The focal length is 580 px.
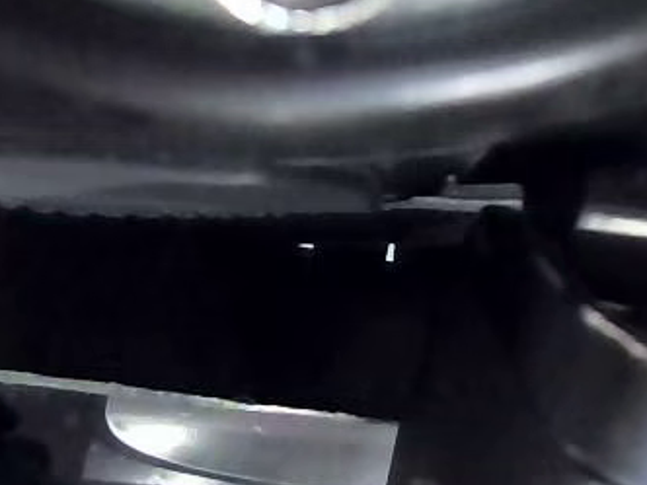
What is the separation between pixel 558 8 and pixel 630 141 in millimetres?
14

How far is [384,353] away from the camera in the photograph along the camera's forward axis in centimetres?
9.7

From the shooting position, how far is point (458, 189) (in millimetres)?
68

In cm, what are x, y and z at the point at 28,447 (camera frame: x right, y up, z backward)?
(-7.3, -5.0, -13.6)

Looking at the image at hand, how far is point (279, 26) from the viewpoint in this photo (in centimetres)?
4.8

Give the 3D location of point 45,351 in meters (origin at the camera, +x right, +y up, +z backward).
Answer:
(-0.043, -0.017, -0.087)

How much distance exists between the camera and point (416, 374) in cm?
8.5

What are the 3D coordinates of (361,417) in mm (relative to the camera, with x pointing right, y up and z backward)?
(6, -28, -89)

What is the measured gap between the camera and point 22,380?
0.086m

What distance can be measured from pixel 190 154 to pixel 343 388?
0.052 metres

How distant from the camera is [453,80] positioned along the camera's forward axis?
4.8 cm

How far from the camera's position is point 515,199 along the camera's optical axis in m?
0.065

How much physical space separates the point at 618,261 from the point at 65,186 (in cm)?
5.1

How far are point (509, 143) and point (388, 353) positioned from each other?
52 millimetres

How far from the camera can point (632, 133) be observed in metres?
0.052

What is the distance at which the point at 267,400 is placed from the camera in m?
0.089
